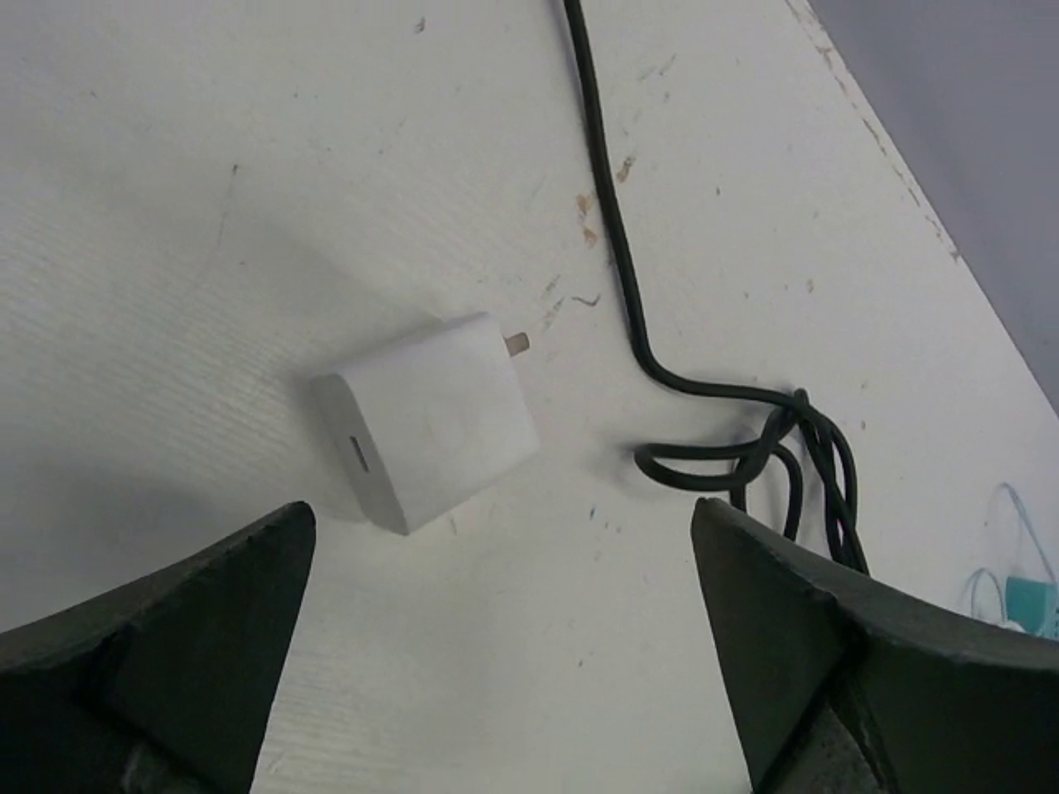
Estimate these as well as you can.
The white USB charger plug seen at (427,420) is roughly 0.06m across.
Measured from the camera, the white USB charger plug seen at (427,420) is 0.20m away.
